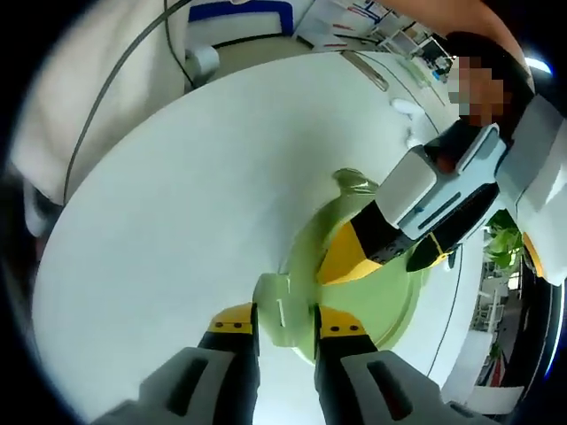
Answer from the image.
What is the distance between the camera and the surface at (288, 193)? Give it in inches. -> 8 in
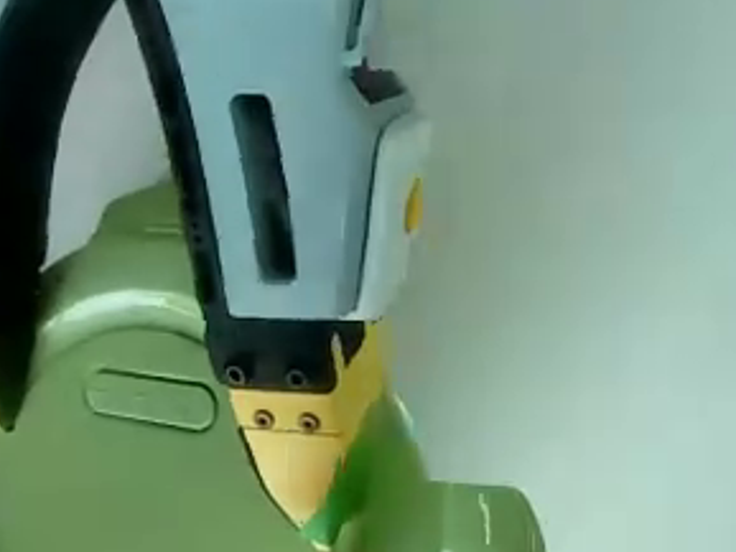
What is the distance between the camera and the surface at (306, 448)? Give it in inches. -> 4 in
